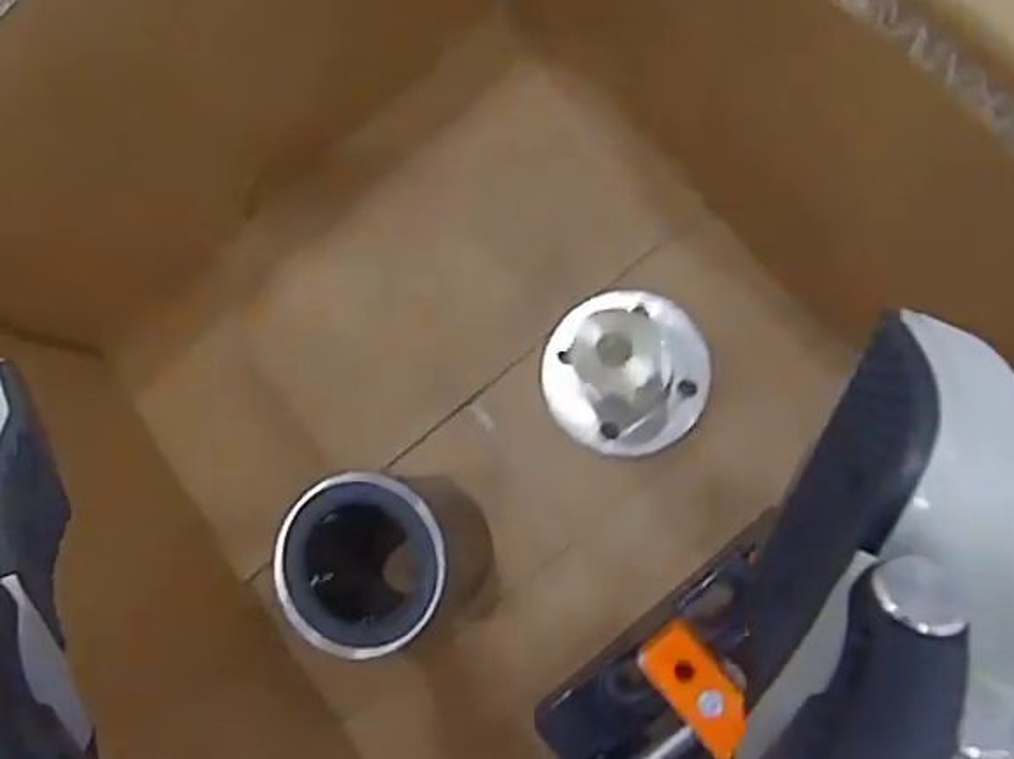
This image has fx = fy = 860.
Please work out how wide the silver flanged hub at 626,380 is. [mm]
It measures about 56 millimetres.

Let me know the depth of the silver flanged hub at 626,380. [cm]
Close to 28.7 centimetres.

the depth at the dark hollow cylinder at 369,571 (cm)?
About 26.2 centimetres.

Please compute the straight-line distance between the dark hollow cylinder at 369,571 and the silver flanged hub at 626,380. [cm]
approx 10.4 centimetres

